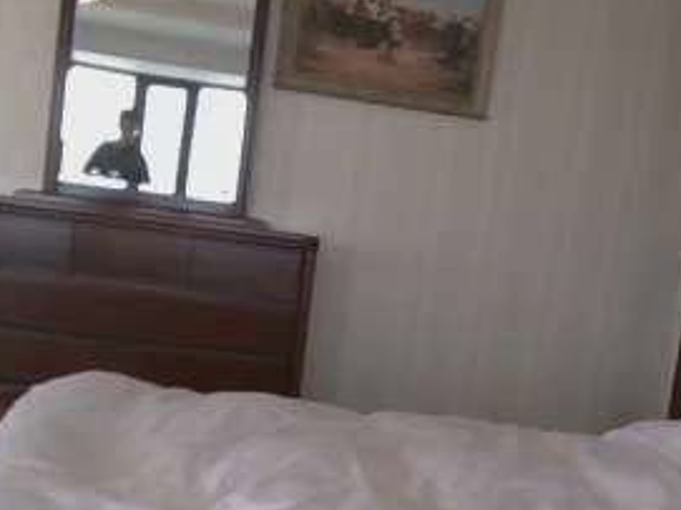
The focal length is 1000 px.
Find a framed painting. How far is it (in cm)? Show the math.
Position in the image: (393, 18)
Opposite edges: (286, 1), (496, 35)
Apparent span = √((496 - 286)² + (35 - 1)²) = 213 px
Physical span ≈ 78.0 cm
Depth = focal length × physical span / apparent span = 1000 × 78.0 / 213 = 366.2 cm
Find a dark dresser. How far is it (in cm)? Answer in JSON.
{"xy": [56, 287], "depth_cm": 304.7}
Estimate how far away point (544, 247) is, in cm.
385.1
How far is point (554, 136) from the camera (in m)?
3.79
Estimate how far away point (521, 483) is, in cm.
136.5
